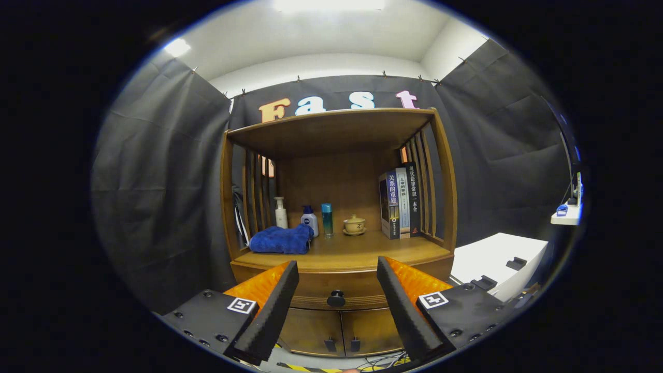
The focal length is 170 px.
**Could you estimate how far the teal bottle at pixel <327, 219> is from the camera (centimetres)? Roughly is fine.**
Depth: 62 cm.

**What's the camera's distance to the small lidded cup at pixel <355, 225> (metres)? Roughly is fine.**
Somewhere near 0.60 m.

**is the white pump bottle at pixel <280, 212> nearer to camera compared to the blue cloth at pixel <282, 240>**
nope

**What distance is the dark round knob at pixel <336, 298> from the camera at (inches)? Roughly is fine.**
12 in from the camera.

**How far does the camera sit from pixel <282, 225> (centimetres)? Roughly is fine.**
I'd say 62 cm.

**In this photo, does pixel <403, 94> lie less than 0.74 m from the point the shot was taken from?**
nope

